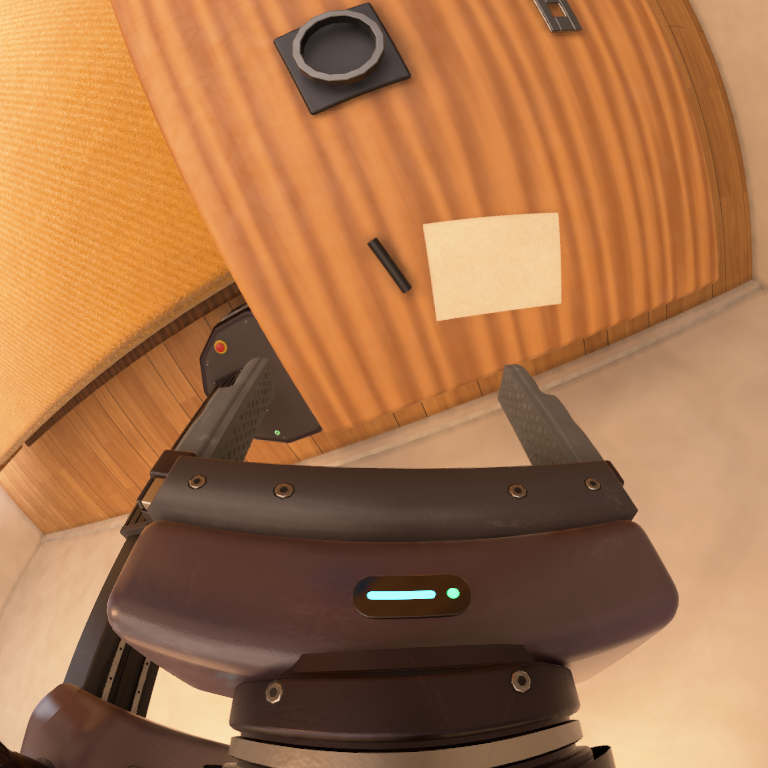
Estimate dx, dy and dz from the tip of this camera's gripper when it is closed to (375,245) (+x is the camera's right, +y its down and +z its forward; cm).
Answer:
(-1.3, -17.7, 26.4)

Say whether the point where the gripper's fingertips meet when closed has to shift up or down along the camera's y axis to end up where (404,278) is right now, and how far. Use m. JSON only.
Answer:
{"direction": "up", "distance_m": 0.139}

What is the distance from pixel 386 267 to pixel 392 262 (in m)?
0.01

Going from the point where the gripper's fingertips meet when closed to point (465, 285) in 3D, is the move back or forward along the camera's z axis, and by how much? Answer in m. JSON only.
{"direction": "forward", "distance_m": 0.306}

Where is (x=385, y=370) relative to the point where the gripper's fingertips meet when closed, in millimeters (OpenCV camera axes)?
(0, -18, 371)

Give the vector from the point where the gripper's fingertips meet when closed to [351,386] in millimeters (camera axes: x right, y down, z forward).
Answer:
(-53, 6, 383)

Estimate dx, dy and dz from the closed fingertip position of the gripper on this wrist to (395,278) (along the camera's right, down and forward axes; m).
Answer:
(0.013, -0.138, 0.288)

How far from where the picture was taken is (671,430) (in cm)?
89.1

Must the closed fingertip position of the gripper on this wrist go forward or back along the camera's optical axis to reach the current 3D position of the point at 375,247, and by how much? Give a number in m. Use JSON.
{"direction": "forward", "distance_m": 0.266}

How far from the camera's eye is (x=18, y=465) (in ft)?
5.71

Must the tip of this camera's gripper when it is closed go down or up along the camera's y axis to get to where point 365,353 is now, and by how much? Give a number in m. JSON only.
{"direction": "up", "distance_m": 0.043}

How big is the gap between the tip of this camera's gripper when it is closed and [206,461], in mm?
102

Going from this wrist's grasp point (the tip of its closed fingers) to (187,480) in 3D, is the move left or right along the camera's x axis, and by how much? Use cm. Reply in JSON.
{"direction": "left", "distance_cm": 4.6}

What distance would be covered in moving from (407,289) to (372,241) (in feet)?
0.26

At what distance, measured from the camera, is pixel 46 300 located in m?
0.62

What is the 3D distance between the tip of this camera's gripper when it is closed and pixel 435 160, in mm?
369

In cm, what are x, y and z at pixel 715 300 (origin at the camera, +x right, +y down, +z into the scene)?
(173.9, -43.8, 121.1)

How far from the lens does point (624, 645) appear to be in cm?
4.0

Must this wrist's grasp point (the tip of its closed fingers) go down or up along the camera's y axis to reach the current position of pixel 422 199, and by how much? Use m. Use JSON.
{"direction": "up", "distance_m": 0.239}
